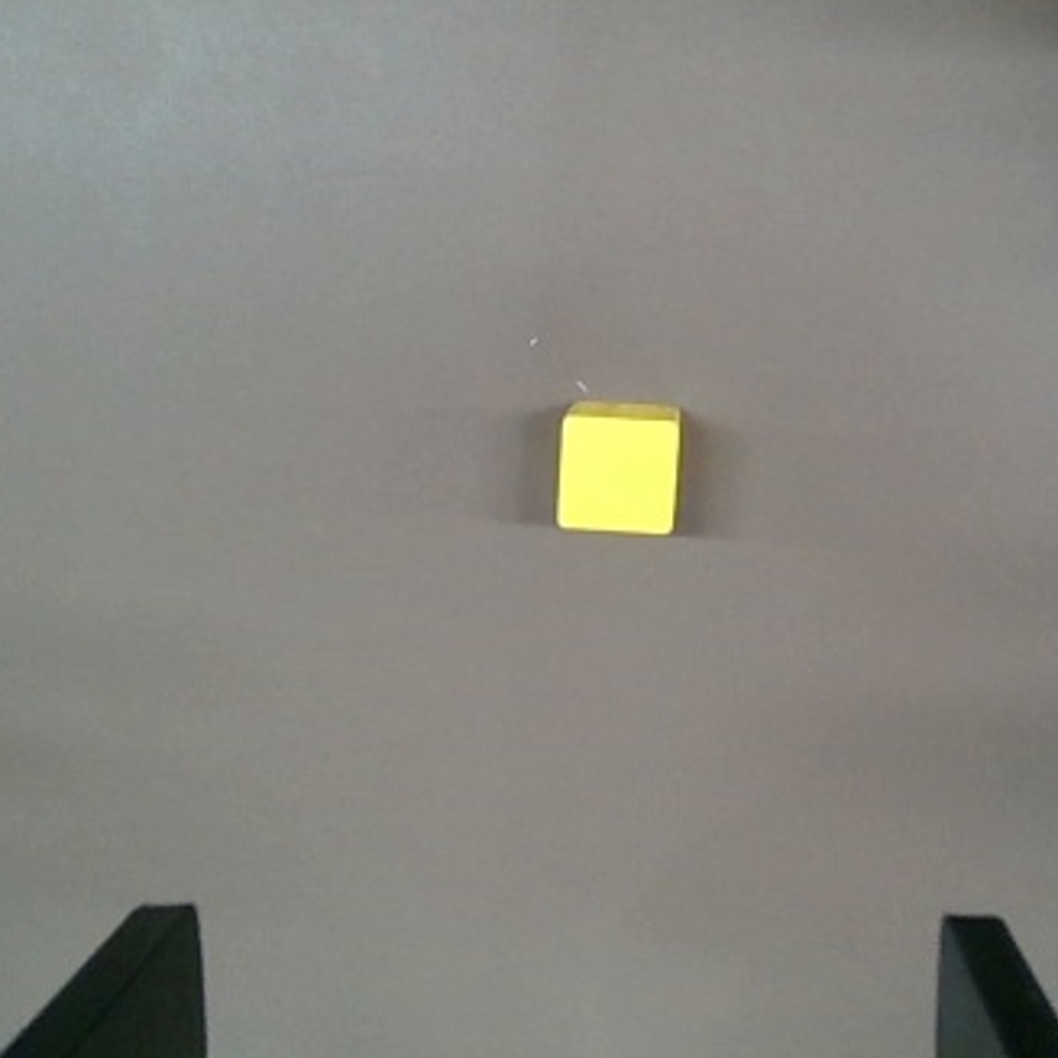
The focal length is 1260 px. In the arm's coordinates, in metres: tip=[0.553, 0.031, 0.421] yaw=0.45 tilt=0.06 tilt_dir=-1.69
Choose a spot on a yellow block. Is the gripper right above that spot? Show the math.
Yellow block: at (616, 483)
Where the gripper would land: (660, 483)
Gap right in the picture ≈ -0.019 m
Gap up in the picture ≈ 0.000 m
Picture right, in the arm's axes = (cos(yaw), sin(yaw)) = (cos(0.45), sin(0.45)) = (0.900, 0.435)
Picture up, in the arm's axes = (-sin(yaw), cos(yaw)) = (-0.435, 0.900)
Move = gap right · picture right + gap up · picture up = -0.019 · (0.900, 0.435) + 0.000 · (-0.435, 0.900) = (-0.017, -0.008) m
Goal = tip + move = (0.553, 0.031) + (-0.017, -0.008) = (0.536, 0.023) m
Length of the move = √((-0.017)² + (-0.008)²) = 0.019 m
Lined up (within 0.02 m)? 0.019 < 0.02, so yes
